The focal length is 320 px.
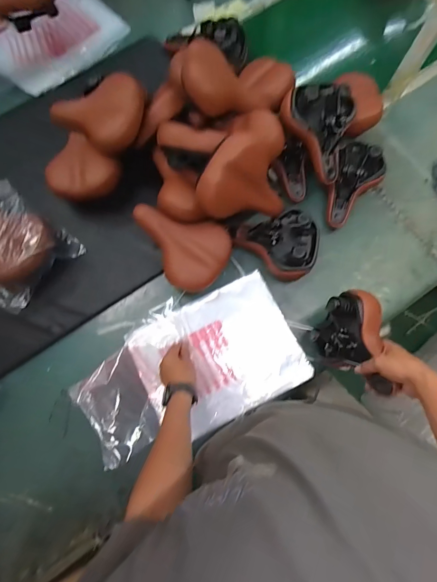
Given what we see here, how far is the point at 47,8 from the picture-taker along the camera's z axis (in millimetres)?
915

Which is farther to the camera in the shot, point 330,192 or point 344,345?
point 330,192

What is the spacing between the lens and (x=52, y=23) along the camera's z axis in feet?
3.381

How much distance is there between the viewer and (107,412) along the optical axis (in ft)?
2.516

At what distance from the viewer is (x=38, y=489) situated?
770 millimetres

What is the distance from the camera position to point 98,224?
869 millimetres

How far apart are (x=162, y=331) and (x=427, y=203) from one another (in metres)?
0.810

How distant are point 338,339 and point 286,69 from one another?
736 millimetres

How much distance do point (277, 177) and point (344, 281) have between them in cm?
34.9

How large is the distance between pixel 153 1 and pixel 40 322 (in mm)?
1100

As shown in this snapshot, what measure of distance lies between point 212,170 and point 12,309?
0.601 meters

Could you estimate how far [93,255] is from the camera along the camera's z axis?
880 mm

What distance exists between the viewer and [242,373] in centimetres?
82.3

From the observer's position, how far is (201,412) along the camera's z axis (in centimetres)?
78.6

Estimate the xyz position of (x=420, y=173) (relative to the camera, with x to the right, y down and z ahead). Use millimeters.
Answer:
(587, -340, 939)

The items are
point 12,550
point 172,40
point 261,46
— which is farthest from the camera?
point 261,46

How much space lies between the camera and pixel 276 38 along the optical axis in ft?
4.277

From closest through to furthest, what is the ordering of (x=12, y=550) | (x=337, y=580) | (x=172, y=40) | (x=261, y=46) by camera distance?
(x=337, y=580) → (x=12, y=550) → (x=172, y=40) → (x=261, y=46)

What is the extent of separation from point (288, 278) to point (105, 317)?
48.5 cm

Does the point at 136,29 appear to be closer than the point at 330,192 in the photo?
No

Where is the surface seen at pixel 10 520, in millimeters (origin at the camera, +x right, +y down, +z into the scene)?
(-487, 537, 758)

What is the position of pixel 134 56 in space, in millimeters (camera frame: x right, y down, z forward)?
(-264, -739, 1017)

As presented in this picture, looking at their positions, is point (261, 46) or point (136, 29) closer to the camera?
point (136, 29)
